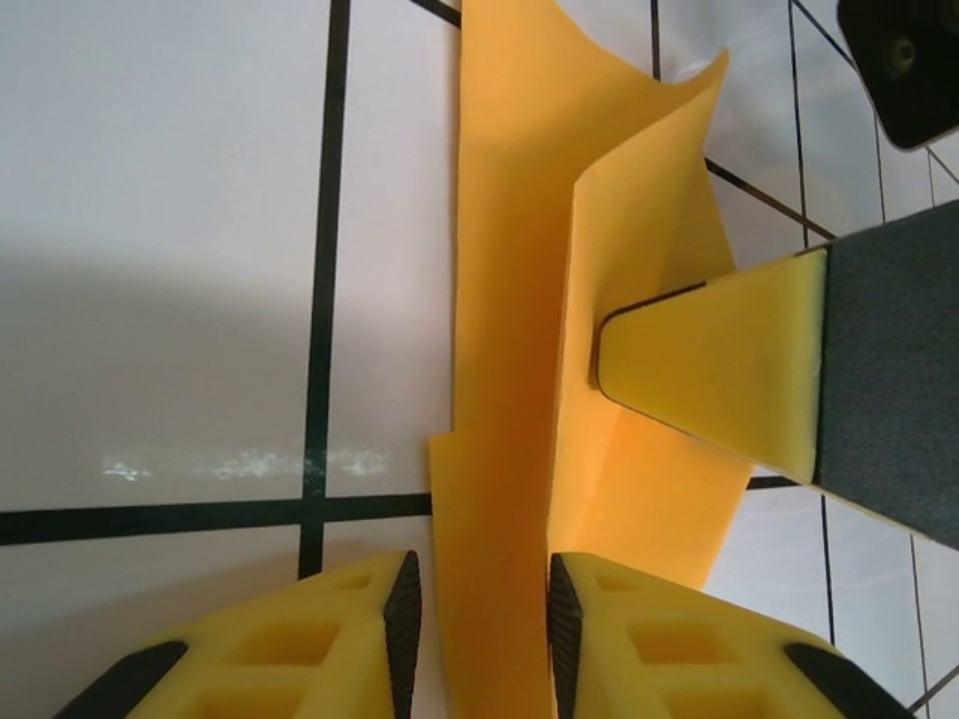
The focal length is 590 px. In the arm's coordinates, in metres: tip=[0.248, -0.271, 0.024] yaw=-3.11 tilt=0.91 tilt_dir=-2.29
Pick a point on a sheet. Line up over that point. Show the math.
Sheet: at (510, 270)
Where the gripper would land: (424, 564)
Gap right in the image ≈ 0.018 m
Gap up in the image ≈ 0.057 m
Image right, in the arm's axes = (cos(yaw), sin(yaw)) = (cos(-3.11), sin(-3.11)) = (-1.000, -0.032)
Image up, in the arm's axes = (-sin(yaw), cos(yaw)) = (0.032, -1.000)
Move = gap right × image right + gap up × image up = 0.018 × (-1.000, -0.032) + 0.057 × (0.032, -1.000) = (-0.016, -0.058) m
Target = tip + move = (0.248, -0.271) + (-0.016, -0.058) = (0.232, -0.329) m
Length of the move = √((-0.016)² + (-0.058)²) = 0.060 m
Lined up before moving (within 0.02 m)? 0.060 ≥ 0.02, so no
